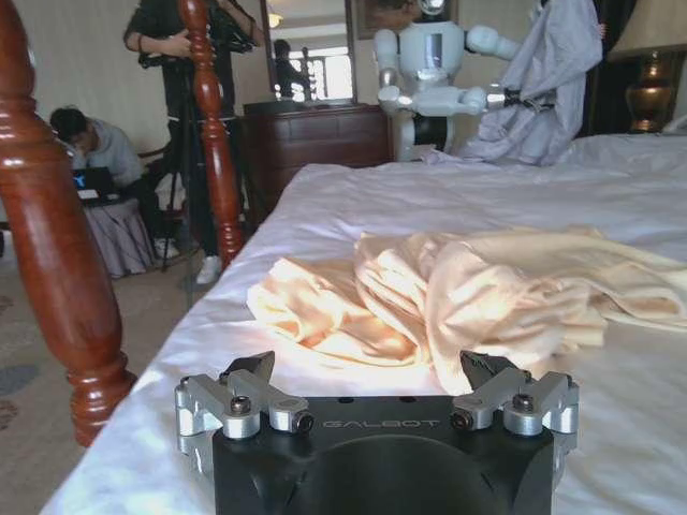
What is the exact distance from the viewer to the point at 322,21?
10.841ft

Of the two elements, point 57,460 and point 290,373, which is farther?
point 57,460

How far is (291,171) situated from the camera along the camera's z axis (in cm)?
326.2

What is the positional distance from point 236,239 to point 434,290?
113.7 cm

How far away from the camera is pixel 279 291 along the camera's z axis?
43.2cm

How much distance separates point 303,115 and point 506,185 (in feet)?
7.348

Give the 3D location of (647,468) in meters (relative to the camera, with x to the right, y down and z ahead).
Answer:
(0.201, 0.136, 0.280)

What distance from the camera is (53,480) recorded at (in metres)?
1.103

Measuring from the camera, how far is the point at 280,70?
341.2 cm

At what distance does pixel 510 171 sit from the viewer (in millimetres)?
1451

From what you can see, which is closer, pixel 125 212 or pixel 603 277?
pixel 603 277

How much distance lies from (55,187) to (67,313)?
0.522ft

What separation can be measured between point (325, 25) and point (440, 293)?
3.463m

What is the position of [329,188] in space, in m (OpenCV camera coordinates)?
(-0.052, -0.237, 1.335)

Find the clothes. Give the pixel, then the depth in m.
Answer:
(462,290), 0.428 m

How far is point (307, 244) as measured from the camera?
76.7cm

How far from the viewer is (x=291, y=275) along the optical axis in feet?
1.477

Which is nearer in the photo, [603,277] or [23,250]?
[603,277]
